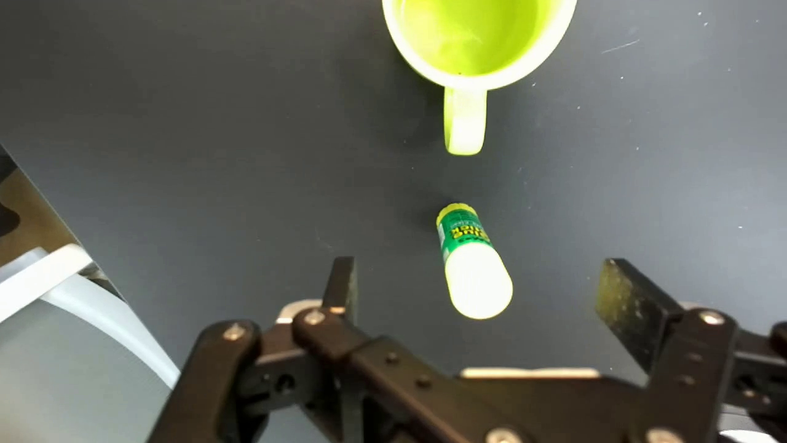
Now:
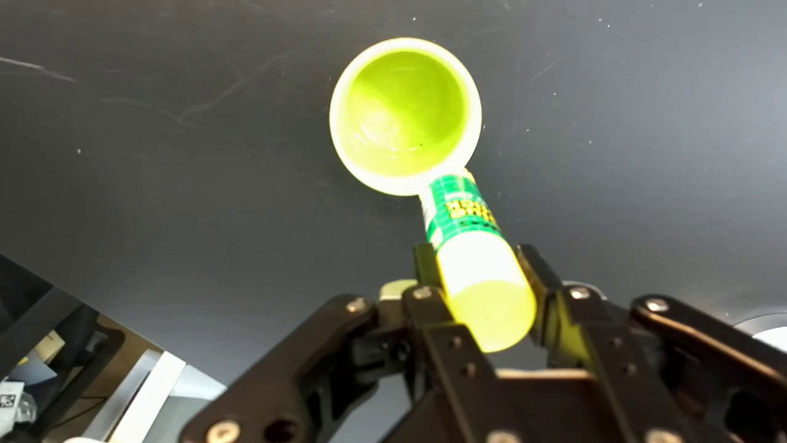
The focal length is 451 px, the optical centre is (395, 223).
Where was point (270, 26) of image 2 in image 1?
out of view
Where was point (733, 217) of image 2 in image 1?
[744, 293]
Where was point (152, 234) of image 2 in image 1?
[100, 56]
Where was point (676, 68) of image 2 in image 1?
[753, 103]
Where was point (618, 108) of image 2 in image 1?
[679, 123]
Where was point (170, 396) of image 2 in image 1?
[41, 299]
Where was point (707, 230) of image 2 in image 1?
[714, 297]
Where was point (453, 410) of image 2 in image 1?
on the gripper
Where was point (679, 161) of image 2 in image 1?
[716, 208]
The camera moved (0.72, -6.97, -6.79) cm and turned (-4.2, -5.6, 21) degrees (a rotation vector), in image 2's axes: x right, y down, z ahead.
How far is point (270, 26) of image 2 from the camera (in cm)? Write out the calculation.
Same point in image 1: out of view, so can't triangulate
Estimated depth: about 32.1 cm
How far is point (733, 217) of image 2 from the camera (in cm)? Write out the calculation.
Same point in image 1: (744, 293)
Lens distortion: small
Corrected for the turn = (744, 293) rotated by (4.2, 5.6, -21) degrees = (816, 115)
Disparity in y = 115 - 217 = -102 px
Pixels from centre = 115 - 223 = -108 px
Depth = (focal length * move down - pixels from centre * move ahead) / disparity = (451 * (-6.97) - (-108) * (-6.79)) / (-102) = (-3143.47 - 733.32) / (-102) = -3876.79 / (-102) = 38.0 cm
